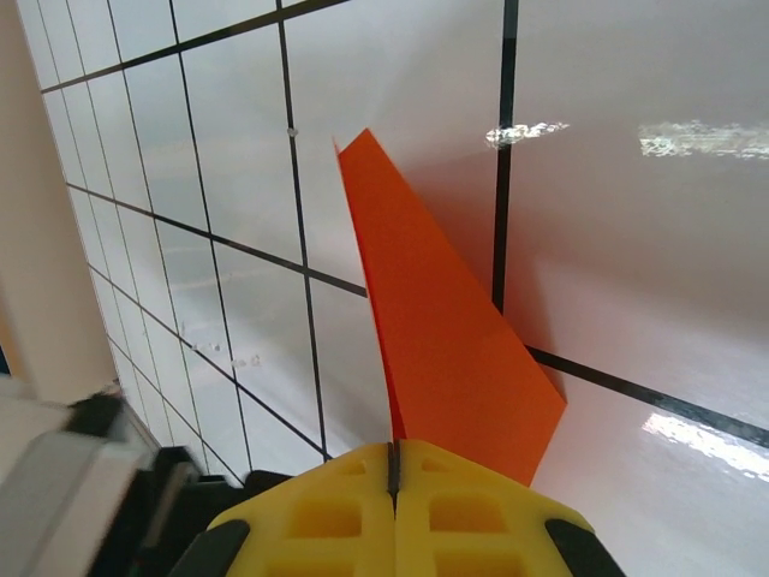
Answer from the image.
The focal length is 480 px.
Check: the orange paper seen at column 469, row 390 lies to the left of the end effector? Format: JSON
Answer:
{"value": false}
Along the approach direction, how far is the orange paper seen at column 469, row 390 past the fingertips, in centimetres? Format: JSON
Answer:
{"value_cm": 2.8}
